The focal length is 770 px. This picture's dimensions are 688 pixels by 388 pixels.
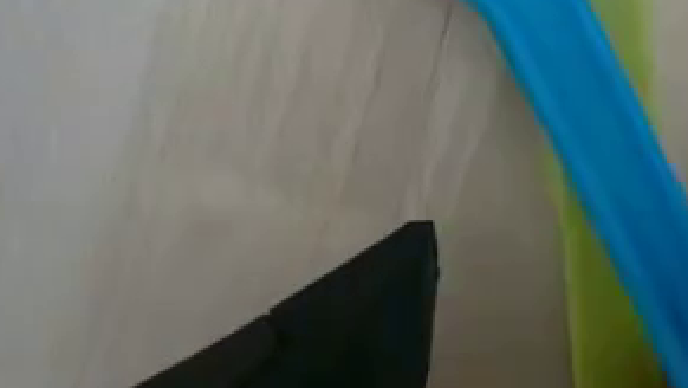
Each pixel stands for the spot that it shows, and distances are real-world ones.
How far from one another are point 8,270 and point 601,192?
96 millimetres

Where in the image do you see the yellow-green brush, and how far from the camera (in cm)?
(606, 315), 12.4 cm

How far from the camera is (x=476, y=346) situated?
13.1 cm

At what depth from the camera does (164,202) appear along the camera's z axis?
13.4cm

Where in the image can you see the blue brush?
(544, 46)

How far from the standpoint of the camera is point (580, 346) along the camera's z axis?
0.411ft

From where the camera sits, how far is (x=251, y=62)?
0.436 ft

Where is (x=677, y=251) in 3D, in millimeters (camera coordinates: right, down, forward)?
(54, 10, 118)

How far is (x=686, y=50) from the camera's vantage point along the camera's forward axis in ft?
0.420

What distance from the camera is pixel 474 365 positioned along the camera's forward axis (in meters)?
0.131

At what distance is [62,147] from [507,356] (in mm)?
81

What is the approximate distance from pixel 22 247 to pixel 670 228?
0.104 metres

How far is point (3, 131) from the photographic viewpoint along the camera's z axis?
0.445 ft

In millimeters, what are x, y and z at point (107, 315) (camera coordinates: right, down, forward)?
(-37, 19, 135)

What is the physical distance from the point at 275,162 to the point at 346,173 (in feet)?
0.039

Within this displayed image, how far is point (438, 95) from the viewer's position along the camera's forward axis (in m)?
0.131
